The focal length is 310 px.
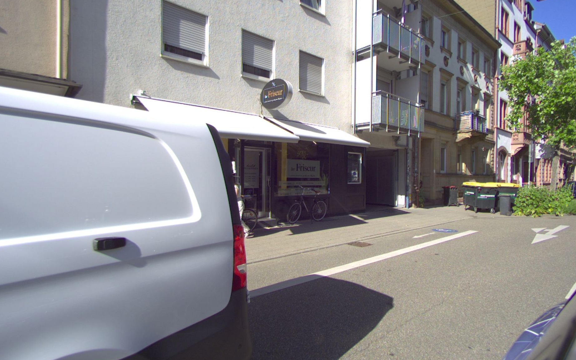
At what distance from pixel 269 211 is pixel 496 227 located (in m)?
7.21

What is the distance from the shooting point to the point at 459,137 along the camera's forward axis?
18.1m

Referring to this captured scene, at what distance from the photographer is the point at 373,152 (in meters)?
16.4

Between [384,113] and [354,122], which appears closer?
[384,113]

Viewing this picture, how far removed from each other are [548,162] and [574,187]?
24.0 m

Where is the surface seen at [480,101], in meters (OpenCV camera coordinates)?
(12.97, -5.07, 20.86)

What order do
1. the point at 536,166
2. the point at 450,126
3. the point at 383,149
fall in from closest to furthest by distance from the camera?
the point at 383,149 < the point at 450,126 < the point at 536,166

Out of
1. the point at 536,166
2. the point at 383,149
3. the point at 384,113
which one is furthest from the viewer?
the point at 536,166

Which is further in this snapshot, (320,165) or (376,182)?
(376,182)

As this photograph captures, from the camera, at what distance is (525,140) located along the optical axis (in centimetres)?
2526

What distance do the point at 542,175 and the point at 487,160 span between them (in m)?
15.9

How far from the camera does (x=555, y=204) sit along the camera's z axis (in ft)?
45.5

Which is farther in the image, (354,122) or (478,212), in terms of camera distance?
(478,212)

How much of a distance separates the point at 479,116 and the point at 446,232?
40.7 feet

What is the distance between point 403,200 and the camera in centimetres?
1495

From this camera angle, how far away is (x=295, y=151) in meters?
13.0

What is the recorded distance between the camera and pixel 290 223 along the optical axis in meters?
9.57

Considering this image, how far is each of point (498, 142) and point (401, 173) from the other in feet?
43.1

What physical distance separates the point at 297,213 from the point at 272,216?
2.73 feet

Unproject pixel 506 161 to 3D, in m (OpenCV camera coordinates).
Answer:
(17.81, -1.48, 25.34)

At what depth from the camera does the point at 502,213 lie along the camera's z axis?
45.3ft

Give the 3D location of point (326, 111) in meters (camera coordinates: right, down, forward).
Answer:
(1.41, -2.37, 11.12)

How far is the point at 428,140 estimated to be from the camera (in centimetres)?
1687
